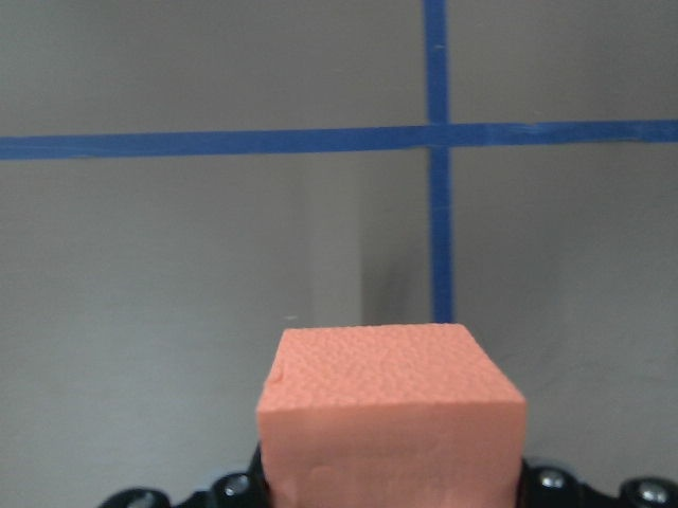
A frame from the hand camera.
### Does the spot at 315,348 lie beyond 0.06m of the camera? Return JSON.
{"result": true}

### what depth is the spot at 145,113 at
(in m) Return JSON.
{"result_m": 0.211}

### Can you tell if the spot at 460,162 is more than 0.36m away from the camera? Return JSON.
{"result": false}

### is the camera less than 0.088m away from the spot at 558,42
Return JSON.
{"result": false}

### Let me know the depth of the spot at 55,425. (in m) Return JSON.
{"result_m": 0.222}

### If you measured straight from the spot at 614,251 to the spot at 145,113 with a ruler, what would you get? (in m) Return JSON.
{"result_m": 0.214}

